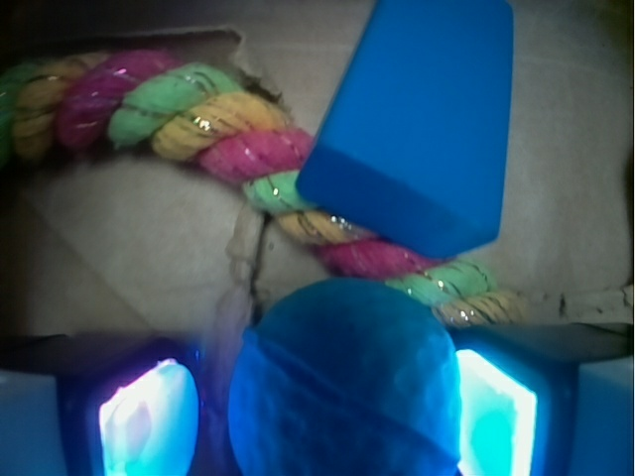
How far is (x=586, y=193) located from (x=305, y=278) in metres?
0.078

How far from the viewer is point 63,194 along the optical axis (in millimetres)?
69

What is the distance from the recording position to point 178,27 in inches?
2.84

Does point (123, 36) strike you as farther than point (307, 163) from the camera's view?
Yes

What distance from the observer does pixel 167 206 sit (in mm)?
71

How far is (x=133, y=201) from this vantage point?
2.78 inches

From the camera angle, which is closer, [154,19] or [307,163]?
[307,163]

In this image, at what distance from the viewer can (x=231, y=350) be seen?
67 mm

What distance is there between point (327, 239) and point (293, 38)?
0.050 m

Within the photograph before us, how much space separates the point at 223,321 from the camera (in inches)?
2.72

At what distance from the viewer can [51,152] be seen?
0.069m

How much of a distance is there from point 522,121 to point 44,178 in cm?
11.5

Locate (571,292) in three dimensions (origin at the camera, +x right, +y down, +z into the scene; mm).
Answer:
(69, 13, 79)

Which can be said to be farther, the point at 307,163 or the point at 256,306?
the point at 256,306

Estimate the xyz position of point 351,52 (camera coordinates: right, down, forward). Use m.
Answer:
(0.012, -0.045, 0.076)

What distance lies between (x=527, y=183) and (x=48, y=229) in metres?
0.114

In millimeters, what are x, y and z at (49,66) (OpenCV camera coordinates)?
(-45, -31, 53)

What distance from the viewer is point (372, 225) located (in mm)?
55

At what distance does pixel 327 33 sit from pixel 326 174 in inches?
1.93

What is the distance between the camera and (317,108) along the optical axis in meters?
0.076
